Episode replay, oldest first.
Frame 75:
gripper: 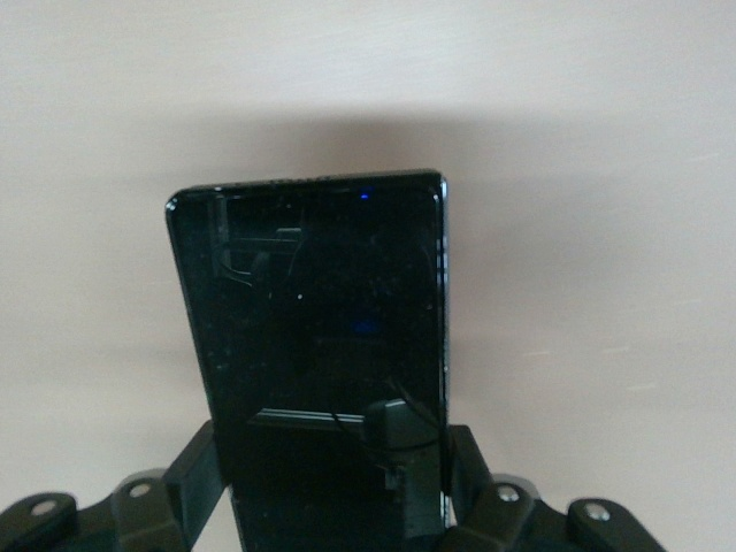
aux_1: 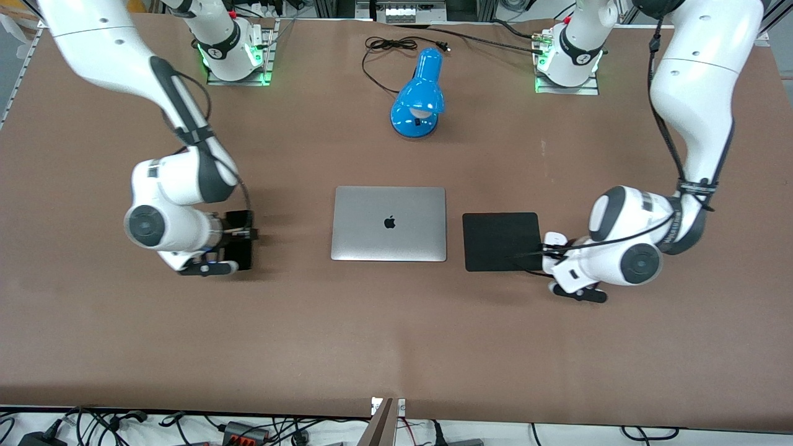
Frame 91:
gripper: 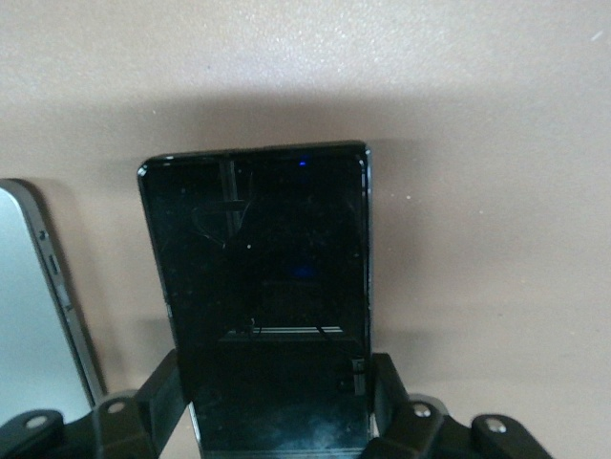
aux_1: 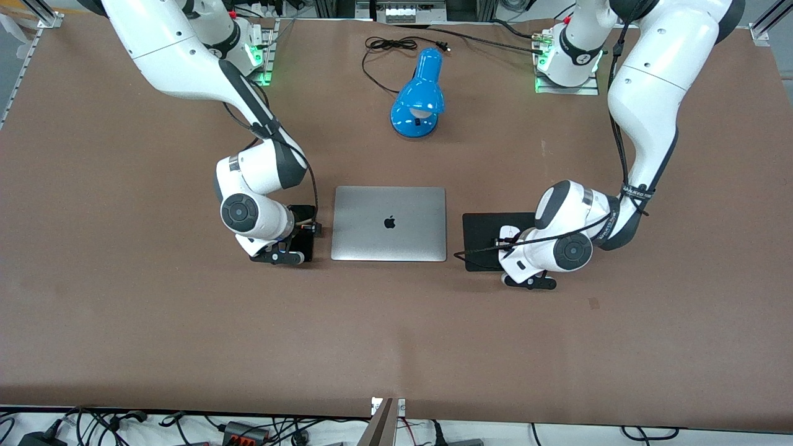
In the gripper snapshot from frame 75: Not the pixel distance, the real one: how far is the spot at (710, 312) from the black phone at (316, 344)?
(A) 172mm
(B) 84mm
(A)
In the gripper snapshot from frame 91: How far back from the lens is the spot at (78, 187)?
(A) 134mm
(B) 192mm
(A)
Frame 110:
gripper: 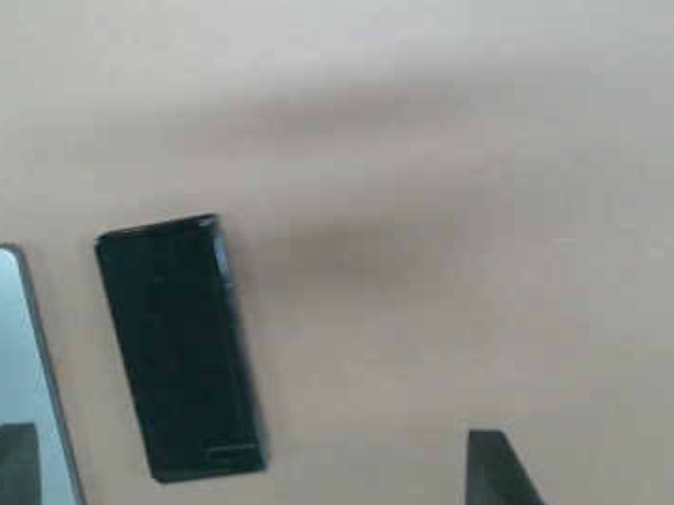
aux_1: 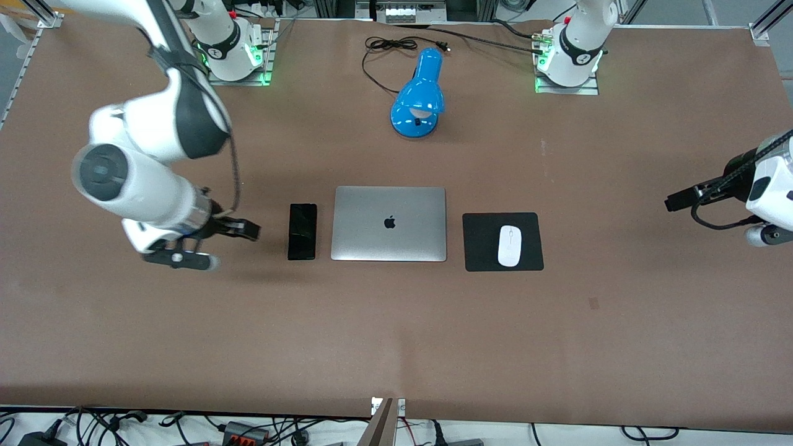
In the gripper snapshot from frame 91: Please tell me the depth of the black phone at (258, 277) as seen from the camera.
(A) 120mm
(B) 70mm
(A)
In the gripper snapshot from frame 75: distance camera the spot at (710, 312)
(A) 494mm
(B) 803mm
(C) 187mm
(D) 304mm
(C)
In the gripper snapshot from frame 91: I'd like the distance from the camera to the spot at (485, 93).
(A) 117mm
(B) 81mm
(A)
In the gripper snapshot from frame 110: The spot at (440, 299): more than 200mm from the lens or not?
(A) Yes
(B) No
(A)
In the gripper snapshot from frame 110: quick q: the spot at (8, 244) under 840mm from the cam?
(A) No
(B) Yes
(B)
